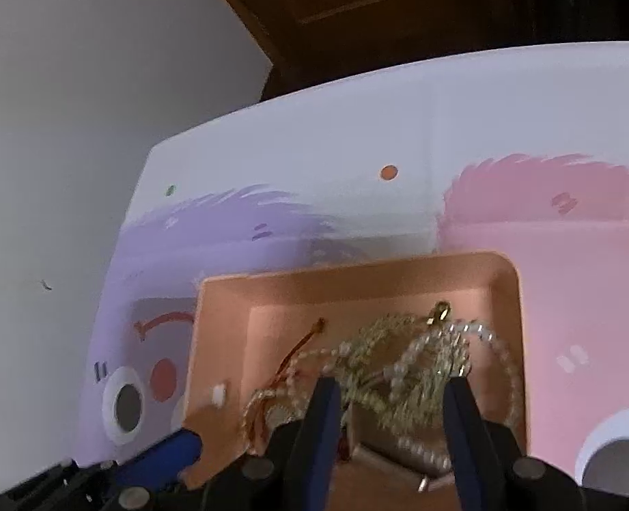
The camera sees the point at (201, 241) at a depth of 34 cm.
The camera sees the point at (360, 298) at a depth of 24 cm.
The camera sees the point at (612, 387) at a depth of 16 cm.
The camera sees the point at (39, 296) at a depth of 72 cm.
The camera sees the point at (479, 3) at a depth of 113 cm.
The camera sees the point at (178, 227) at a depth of 36 cm.
